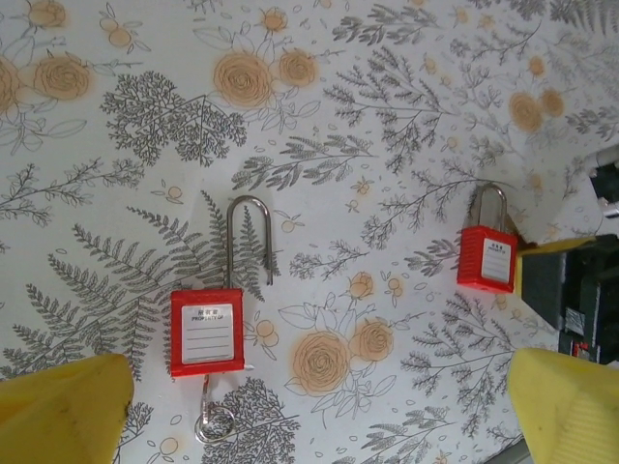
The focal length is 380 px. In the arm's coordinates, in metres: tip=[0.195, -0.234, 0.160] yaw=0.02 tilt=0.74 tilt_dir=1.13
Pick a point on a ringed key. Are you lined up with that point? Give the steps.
Ringed key: at (214, 420)
Going straight down, the gripper lands at: (235, 337)
Gap right in the image ≈ -0.008 m
Gap up in the image ≈ -0.048 m
Image right, in the arm's axes = (cos(yaw), sin(yaw)) = (cos(0.02), sin(0.02)) = (1.000, 0.020)
Image up, in the arm's axes = (-sin(yaw), cos(yaw)) = (-0.020, 1.000)
Move = gap right · image right + gap up · image up = -0.008 · (1.000, 0.020) + (-0.048) · (-0.020, 1.000) = (-0.007, -0.048) m
New position = tip + move = (0.195, -0.234) + (-0.007, -0.048) = (0.188, -0.282) m
Distance to move = √((-0.007)² + (-0.048)²) = 0.049 m
Lined up (within 0.02 m)? 0.049 ≥ 0.02, so no
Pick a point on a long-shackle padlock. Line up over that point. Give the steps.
Long-shackle padlock: at (206, 331)
Going straight down, the gripper lands at: (235, 337)
Gap right in the image ≈ -0.016 m
Gap up in the image ≈ 0.004 m
Image right, in the arm's axes = (cos(yaw), sin(yaw)) = (cos(0.02), sin(0.02)) = (1.000, 0.020)
Image up, in the arm's axes = (-sin(yaw), cos(yaw)) = (-0.020, 1.000)
Move = gap right · image right + gap up · image up = -0.016 · (1.000, 0.020) + 0.004 · (-0.020, 1.000) = (-0.016, 0.004) m
New position = tip + move = (0.195, -0.234) + (-0.016, 0.004) = (0.179, -0.230) m
Distance to move = √((-0.016)² + 0.004²) = 0.016 m
Lined up already (within 0.02 m)? 0.016 < 0.02, so yes
